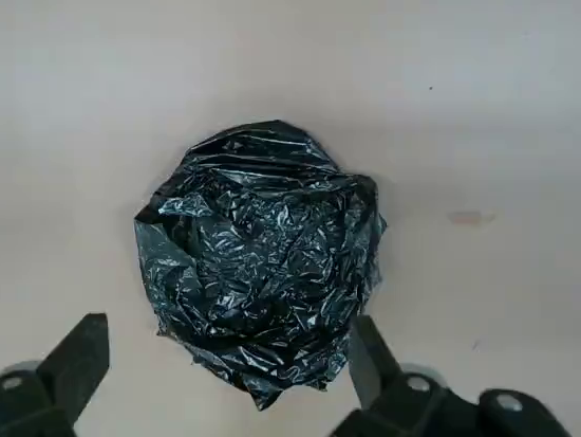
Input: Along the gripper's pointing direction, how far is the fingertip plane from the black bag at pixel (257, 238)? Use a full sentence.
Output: Only counting the approach direction, the black bag is forward of the fingertip plane by 40.9cm.
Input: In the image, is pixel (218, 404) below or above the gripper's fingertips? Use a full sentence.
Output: In the image, pixel (218, 404) is below the gripper's fingertips.
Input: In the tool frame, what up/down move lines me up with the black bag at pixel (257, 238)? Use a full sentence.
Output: In the gripper's frame, the vertical correction needed to align with the black bag at pixel (257, 238) is 7.0cm down.
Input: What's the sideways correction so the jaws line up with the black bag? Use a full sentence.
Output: In the left-right direction, the black bag is displaced from the claw by 0.7cm to the right.
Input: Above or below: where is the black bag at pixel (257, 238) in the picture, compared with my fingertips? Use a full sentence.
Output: In the picture, the black bag at pixel (257, 238) is above the fingertips.
